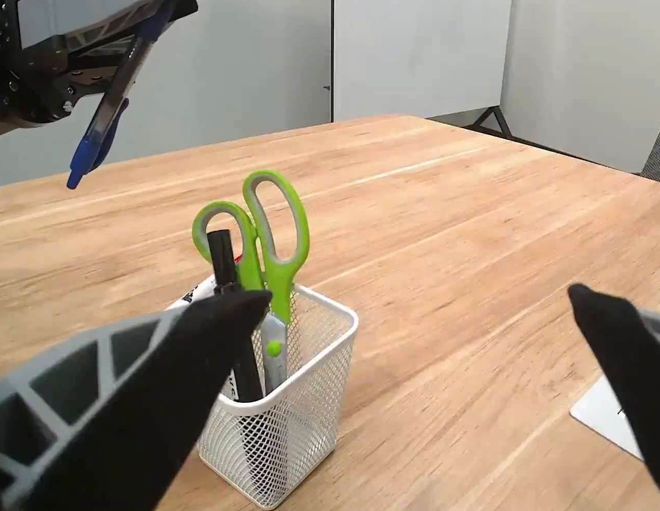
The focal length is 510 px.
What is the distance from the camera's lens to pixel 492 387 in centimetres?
41.1

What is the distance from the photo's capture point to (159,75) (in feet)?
6.643

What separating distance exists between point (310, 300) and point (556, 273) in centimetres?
34.5

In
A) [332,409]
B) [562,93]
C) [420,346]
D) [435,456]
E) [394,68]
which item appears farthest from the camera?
[562,93]

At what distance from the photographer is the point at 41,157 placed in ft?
6.347

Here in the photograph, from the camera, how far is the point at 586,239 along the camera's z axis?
619 mm

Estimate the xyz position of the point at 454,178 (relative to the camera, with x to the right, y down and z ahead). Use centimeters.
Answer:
(20.1, -12.4, 80.3)

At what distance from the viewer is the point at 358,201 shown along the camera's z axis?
72.6 centimetres

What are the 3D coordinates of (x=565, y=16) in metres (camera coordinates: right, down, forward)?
(1.285, -1.312, 2.436)

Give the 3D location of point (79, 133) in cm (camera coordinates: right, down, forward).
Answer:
(-98.8, -45.6, 196.7)

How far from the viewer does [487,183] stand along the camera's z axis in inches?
30.98

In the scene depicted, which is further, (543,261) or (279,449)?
(543,261)

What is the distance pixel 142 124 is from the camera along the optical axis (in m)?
2.084

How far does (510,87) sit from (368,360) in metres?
2.898

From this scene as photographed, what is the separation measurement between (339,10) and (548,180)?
1.572 meters

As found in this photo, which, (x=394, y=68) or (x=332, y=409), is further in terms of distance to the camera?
(x=394, y=68)

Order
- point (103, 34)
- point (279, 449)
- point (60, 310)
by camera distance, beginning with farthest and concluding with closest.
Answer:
point (60, 310) > point (279, 449) > point (103, 34)

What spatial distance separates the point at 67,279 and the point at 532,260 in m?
0.520

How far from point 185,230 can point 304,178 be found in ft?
0.737

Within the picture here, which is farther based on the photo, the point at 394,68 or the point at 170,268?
the point at 394,68

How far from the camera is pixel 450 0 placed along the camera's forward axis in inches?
90.61

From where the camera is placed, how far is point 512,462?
34.9 cm

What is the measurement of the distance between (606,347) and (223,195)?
0.701 metres
